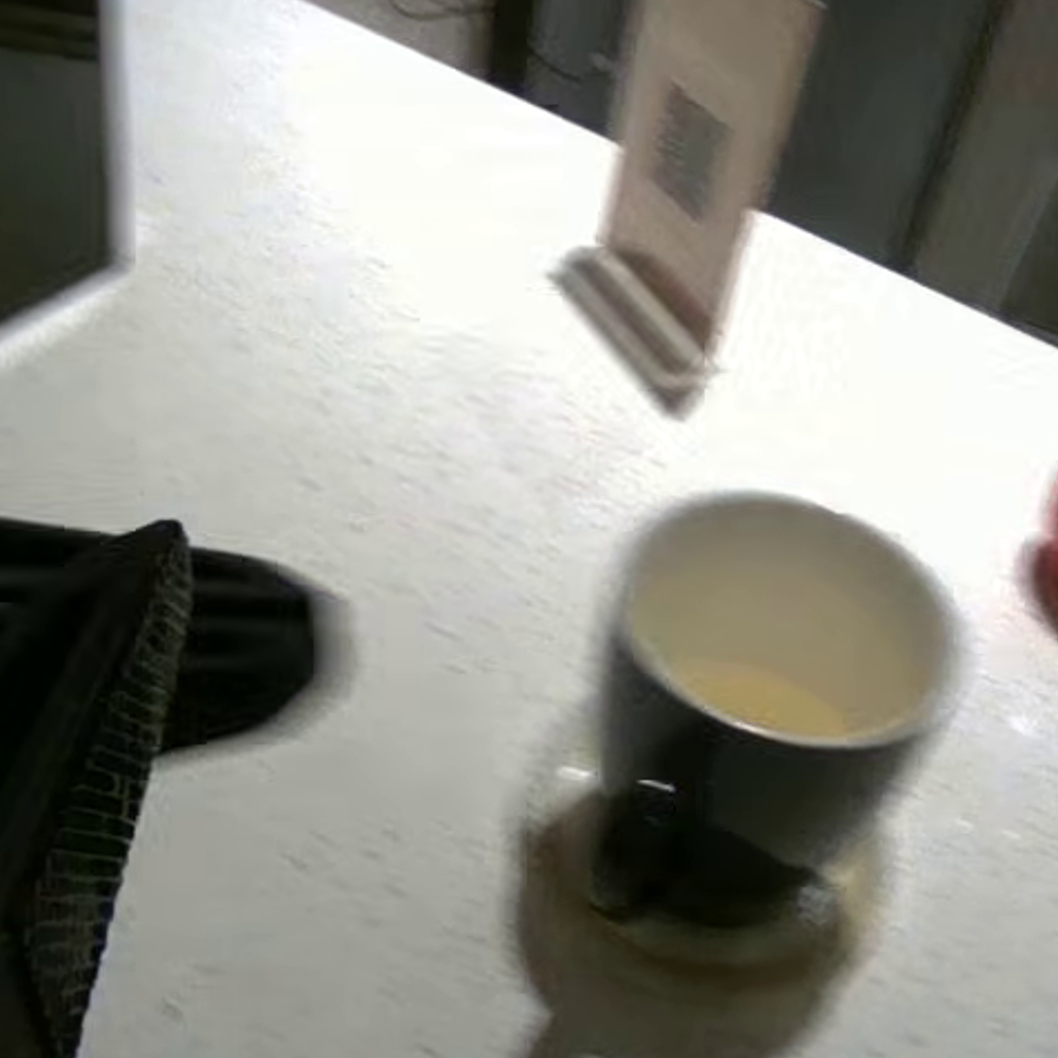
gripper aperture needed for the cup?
8.0 cm.
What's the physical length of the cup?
11.3 cm.
